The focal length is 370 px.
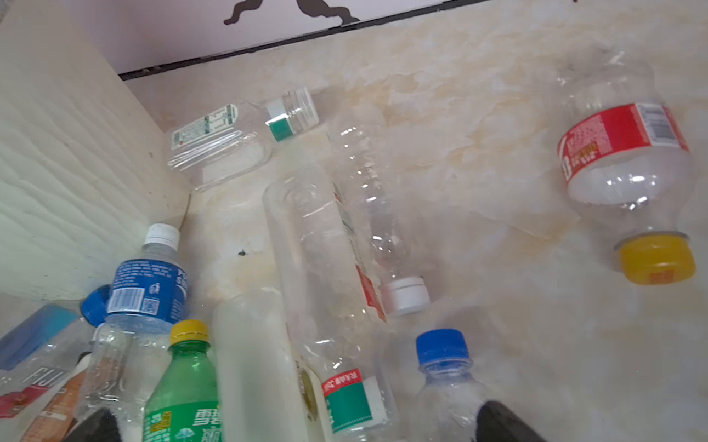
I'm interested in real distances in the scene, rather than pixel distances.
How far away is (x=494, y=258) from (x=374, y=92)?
0.208 meters

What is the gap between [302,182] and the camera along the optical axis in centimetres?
29.4

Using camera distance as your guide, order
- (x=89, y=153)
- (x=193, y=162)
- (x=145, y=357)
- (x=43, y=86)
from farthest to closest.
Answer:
(x=193, y=162) → (x=145, y=357) → (x=89, y=153) → (x=43, y=86)

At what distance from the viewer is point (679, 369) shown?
9.49 inches

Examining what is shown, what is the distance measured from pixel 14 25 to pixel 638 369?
43.6 cm

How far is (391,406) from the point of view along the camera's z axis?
0.224 meters

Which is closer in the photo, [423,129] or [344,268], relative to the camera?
[344,268]

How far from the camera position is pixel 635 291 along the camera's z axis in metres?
0.265

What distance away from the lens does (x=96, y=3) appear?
500 millimetres

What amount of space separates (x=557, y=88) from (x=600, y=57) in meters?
0.038

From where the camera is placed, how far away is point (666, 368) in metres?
0.242

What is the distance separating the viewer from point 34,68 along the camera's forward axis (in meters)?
0.222

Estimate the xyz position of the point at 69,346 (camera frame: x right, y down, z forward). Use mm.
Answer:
(-279, 116, 324)

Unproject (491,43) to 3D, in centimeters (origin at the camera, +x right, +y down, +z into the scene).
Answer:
(13.4, -16.8, 39.5)

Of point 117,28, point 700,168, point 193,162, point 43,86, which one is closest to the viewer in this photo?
point 43,86

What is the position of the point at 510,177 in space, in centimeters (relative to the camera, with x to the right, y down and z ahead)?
(12.3, -3.4, 32.1)

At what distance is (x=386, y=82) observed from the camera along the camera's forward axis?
406 millimetres

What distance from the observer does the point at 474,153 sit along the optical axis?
13.35 inches

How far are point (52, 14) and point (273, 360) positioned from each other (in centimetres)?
28.9

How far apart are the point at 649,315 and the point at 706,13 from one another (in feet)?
0.840

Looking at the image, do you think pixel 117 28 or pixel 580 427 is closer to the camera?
pixel 580 427

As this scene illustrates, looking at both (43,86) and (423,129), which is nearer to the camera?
(43,86)

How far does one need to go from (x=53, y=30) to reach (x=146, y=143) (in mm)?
113
